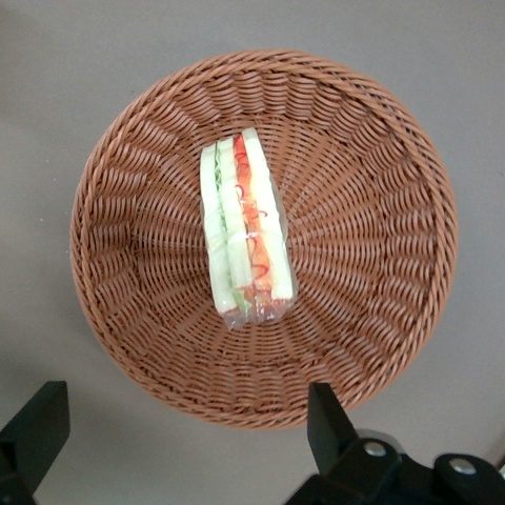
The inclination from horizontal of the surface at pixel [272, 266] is 38 degrees.
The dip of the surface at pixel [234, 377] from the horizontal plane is 57 degrees.
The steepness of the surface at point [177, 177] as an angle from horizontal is 6 degrees.
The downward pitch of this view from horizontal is 80 degrees.
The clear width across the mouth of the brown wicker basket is 10.7 inches.
